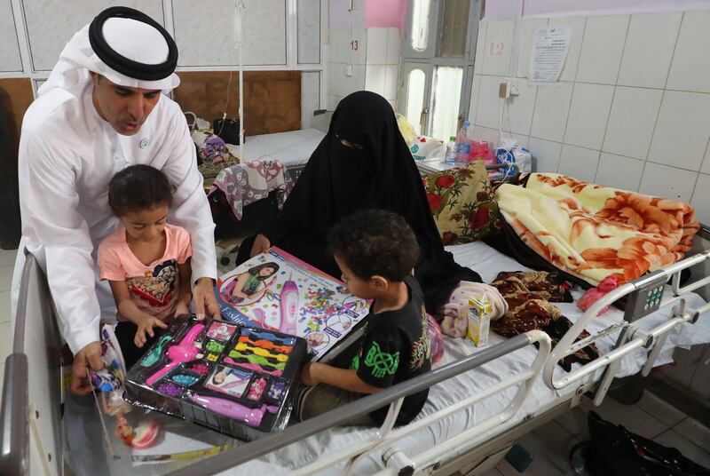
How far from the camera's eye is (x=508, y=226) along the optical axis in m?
2.71

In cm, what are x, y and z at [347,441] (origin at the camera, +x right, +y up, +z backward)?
(-2, -60, -141)

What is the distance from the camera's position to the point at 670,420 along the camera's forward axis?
100 inches

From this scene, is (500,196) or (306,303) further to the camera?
(500,196)

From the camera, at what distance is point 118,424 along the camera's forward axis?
1.30 meters

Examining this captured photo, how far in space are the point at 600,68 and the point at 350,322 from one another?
217 centimetres

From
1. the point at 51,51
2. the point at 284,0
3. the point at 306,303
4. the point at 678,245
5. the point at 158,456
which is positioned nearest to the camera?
the point at 158,456

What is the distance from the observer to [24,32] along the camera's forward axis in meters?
4.01

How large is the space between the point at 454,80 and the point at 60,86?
341 centimetres

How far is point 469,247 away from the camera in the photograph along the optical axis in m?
2.83

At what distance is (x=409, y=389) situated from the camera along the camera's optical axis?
1114 mm

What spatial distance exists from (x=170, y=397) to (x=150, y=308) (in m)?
0.46

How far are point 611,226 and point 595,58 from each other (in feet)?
3.34

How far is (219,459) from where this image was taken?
89 centimetres

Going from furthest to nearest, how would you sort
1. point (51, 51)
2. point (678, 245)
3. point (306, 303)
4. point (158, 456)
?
point (51, 51)
point (678, 245)
point (306, 303)
point (158, 456)

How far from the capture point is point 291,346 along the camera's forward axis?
1526mm

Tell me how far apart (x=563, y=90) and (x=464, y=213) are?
101 cm

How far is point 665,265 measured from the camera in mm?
2328

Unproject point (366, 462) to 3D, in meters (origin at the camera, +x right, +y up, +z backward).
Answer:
(0.03, -0.63, -1.36)

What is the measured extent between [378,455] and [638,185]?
2.22m

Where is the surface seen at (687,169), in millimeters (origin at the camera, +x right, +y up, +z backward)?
(1693, 350, -2463)

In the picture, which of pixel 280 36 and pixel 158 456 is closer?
pixel 158 456

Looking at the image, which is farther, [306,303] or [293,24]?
[293,24]
